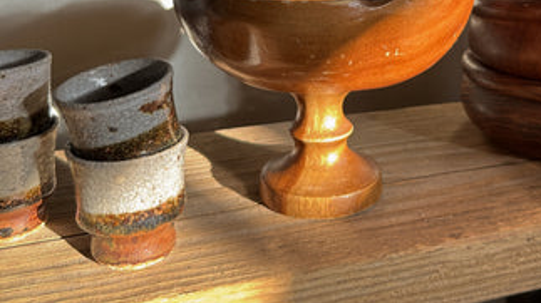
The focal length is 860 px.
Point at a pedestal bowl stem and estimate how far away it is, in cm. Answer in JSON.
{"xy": [320, 164], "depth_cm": 60.9}
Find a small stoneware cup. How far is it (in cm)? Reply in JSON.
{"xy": [131, 205], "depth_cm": 52.7}
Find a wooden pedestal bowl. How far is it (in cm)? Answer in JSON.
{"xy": [322, 54], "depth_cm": 52.8}
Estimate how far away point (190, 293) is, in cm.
51.4
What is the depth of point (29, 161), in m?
0.557
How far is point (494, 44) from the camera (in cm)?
68.7
